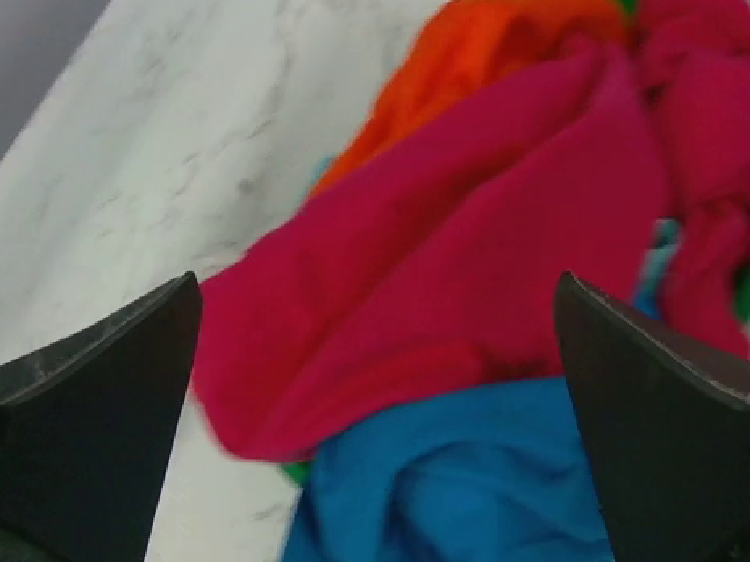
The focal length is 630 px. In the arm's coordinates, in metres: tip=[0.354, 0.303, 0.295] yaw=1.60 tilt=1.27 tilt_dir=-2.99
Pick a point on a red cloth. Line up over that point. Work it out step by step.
Red cloth: at (405, 288)
Going straight down, the gripper lands at: (485, 359)
Gap right in the image ≈ -0.027 m
Gap up in the image ≈ 0.028 m
Image right, in the arm's axes = (cos(yaw), sin(yaw)) = (cos(1.60), sin(1.60)) = (-0.029, 1.000)
Image up, in the arm's axes = (-sin(yaw), cos(yaw)) = (-1.000, -0.029)
Move = gap right * image right + gap up * image up = -0.027 * (-0.029, 1.000) + 0.028 * (-1.000, -0.029) = (-0.027, -0.028) m
Target = tip + move = (0.354, 0.303) + (-0.027, -0.028) = (0.327, 0.275) m
Length of the move = sqrt((-0.027)^2 + (-0.028)^2) = 0.039 m
Lined up before the move (within 0.02 m)? 0.039 >= 0.02, so no
